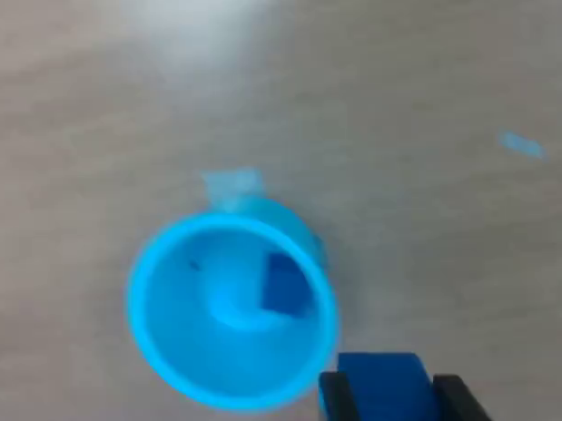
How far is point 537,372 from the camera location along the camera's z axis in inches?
13.24

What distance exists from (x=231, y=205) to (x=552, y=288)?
19.1cm

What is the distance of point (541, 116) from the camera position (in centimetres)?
29.7

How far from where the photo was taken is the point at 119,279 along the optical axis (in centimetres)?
34.4

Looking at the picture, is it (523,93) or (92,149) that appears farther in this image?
(92,149)

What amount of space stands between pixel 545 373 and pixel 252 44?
0.258 metres

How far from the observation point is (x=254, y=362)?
0.995 feet

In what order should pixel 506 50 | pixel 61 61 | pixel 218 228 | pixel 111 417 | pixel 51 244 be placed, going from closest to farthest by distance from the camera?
pixel 218 228 < pixel 506 50 < pixel 61 61 < pixel 51 244 < pixel 111 417

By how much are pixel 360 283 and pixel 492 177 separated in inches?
3.75

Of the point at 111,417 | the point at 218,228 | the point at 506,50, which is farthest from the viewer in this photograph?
the point at 111,417

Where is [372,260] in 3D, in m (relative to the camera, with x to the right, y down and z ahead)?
(0.054, 0.030, 0.327)

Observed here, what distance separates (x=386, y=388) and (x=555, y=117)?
208mm

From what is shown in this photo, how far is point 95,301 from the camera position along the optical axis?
0.350m

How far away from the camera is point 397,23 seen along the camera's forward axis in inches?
11.45

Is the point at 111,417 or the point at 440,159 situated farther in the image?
the point at 111,417

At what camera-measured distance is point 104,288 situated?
1.136 ft

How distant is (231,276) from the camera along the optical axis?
0.330 m

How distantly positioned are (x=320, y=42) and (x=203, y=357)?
7.08 inches

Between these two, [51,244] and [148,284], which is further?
[51,244]

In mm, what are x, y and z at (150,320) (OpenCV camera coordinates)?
(-64, 54, 273)

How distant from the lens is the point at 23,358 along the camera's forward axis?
14.37 inches

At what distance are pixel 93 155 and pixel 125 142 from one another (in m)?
0.021

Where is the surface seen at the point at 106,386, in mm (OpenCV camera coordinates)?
(-114, 115, 366)
